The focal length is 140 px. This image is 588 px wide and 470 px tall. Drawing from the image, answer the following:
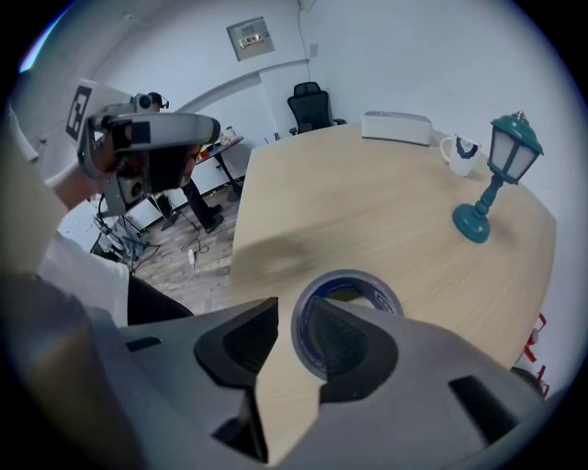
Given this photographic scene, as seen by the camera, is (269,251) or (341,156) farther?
(341,156)

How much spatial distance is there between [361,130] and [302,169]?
17.57 inches

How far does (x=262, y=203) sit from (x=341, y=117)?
1.832 m

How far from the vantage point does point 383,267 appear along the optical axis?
5.97 inches

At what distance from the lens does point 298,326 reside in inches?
4.44

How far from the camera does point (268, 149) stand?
60.7cm

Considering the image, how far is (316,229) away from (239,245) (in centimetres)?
13.9

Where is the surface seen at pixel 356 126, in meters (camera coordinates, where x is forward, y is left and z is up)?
(0.594, -0.329, 0.559)

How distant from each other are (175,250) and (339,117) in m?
2.810

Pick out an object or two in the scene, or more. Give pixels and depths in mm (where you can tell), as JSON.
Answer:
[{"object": "flat white box", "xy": [398, 127], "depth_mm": 345}, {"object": "teal lantern ornament", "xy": [496, 174]}, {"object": "mug", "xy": [459, 151]}, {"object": "tabletop", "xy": [367, 193], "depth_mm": 243}]

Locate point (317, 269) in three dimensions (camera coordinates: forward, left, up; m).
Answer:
(0.175, -0.029, -0.050)

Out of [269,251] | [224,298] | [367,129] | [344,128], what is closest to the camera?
[269,251]

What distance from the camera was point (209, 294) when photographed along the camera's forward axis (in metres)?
1.030

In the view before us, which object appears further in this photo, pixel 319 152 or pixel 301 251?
pixel 319 152

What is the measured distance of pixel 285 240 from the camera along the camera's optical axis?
0.219 meters

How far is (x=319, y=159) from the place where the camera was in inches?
15.39

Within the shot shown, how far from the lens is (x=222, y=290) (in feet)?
3.360

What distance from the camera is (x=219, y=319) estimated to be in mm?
62
